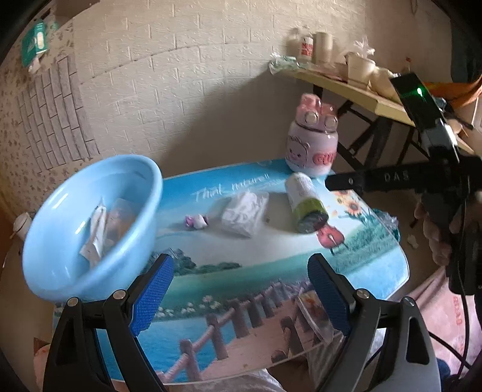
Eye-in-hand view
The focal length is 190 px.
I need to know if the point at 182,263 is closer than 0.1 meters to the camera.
No.

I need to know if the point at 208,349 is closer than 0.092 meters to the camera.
No.

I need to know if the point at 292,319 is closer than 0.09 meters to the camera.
No.

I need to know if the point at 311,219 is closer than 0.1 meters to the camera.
No.

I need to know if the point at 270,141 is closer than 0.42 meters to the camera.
No.

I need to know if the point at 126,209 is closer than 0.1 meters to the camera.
No.

